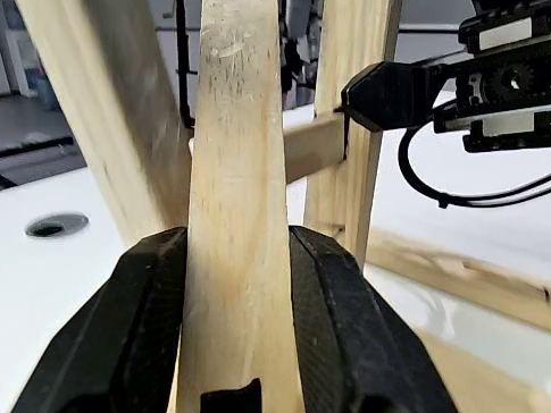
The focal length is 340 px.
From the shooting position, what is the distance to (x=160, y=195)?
0.109 m

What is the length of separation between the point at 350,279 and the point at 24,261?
1.051 ft

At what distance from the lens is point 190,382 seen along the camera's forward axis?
0.077m

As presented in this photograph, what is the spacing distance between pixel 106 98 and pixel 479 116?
0.580 feet

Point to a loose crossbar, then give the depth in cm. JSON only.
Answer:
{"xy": [240, 170], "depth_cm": 9.9}

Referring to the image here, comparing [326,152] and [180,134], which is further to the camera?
[326,152]

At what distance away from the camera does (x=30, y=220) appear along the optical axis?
0.346m

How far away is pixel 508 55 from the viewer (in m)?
0.174

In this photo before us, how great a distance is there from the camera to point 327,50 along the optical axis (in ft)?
0.613

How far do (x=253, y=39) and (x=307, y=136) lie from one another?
0.054 m

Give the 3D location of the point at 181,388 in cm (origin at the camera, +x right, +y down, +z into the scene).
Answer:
(-2.1, 4.1, 7.6)

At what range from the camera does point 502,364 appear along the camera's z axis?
235 millimetres

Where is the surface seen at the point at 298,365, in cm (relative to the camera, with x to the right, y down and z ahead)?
(0.5, 3.7, 8.1)

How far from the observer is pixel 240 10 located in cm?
12.9

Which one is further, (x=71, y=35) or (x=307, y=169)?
(x=307, y=169)

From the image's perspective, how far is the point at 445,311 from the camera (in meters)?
0.275

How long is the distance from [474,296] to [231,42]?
26.7 centimetres

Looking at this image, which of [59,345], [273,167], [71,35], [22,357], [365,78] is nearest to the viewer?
[59,345]
